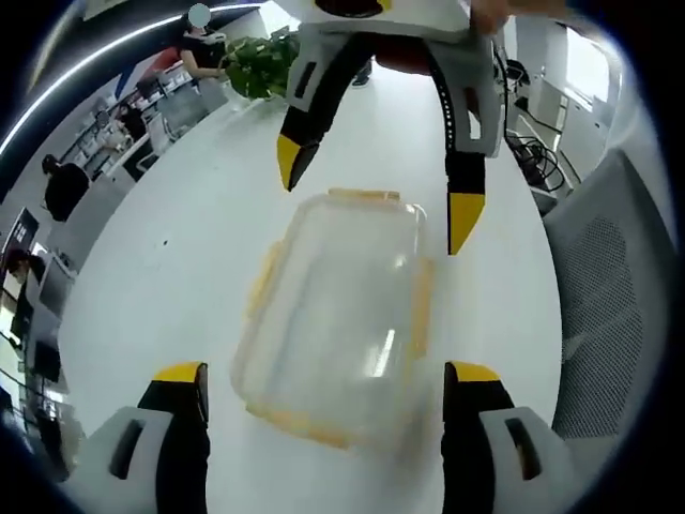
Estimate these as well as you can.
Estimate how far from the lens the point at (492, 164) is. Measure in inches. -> It's about 11.2 inches away.
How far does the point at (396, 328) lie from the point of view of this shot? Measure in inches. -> About 7.4 inches.
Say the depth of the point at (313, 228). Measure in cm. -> 26.8 centimetres from the camera.
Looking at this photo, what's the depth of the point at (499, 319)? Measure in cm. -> The depth is 16.8 centimetres.
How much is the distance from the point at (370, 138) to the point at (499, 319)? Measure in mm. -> They're about 348 millimetres apart.
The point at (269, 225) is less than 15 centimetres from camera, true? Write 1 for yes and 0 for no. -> 0
